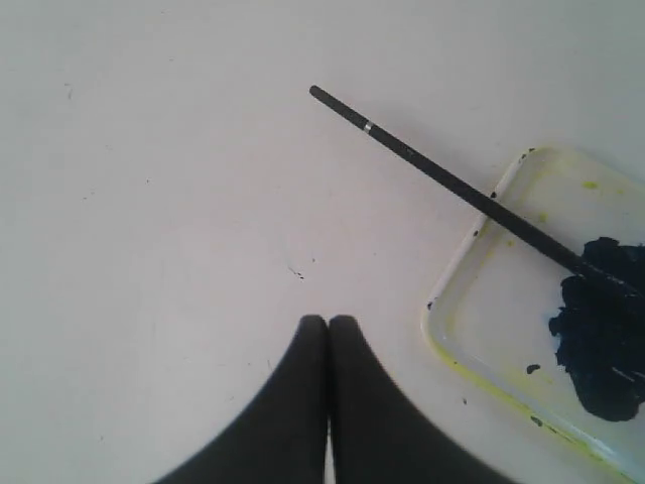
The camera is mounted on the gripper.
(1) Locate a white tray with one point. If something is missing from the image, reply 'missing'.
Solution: [475, 304]
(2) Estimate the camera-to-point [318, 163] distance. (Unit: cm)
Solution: approx. 40.7 centimetres
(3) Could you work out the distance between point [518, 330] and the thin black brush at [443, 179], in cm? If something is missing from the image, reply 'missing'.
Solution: approx. 12.1 centimetres
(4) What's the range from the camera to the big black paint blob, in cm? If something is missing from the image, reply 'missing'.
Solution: approx. 35.5 centimetres
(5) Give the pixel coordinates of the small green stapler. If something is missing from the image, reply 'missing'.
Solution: missing
